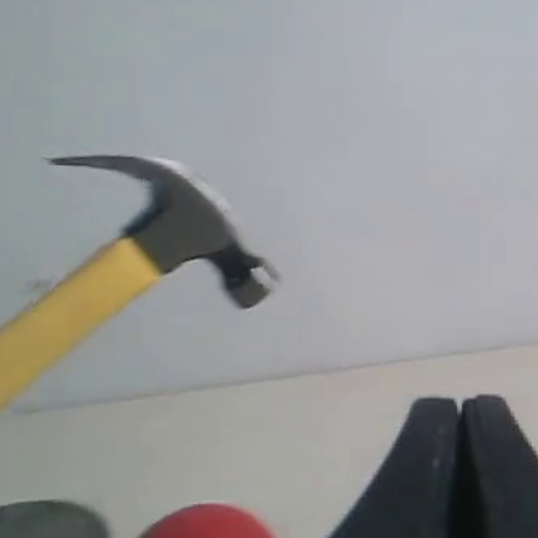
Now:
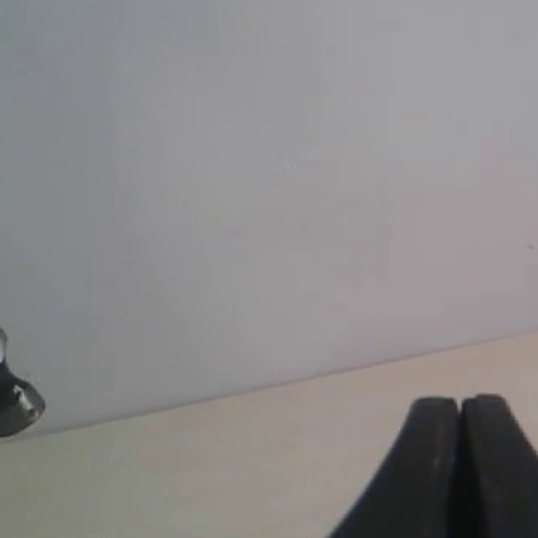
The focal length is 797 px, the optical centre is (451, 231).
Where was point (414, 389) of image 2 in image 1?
[526, 379]
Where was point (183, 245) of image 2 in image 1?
[310, 224]
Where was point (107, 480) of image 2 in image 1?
[232, 444]
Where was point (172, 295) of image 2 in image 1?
[298, 272]
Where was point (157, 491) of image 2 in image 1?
[278, 459]
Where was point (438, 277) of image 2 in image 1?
out of view
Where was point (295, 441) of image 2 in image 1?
hidden
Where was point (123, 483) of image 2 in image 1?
[247, 448]
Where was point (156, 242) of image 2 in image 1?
[285, 220]
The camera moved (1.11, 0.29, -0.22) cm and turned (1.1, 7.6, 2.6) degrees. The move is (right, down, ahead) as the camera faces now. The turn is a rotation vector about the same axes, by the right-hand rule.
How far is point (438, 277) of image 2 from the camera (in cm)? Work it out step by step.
Match in image 1: out of view, so can't triangulate
Estimated depth ≈ 62.5 cm
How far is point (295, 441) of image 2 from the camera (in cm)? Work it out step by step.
Match in image 1: hidden, so can't triangulate
Estimated depth ≈ 58.6 cm
